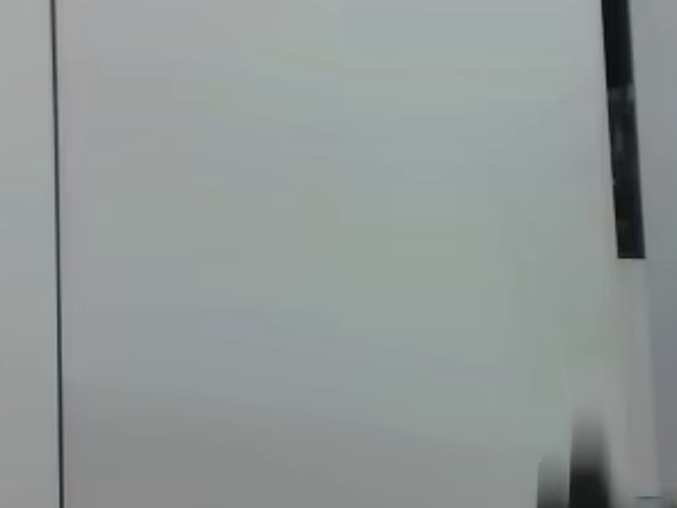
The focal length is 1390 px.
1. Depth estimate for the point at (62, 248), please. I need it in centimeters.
About 83.0 cm
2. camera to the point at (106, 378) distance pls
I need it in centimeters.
About 82.5 cm
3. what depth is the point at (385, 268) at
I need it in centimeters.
About 87.9 cm
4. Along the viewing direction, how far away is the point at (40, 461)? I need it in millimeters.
About 783 mm
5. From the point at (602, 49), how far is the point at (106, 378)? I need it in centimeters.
About 39.3 cm
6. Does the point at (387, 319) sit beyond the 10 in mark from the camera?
Yes
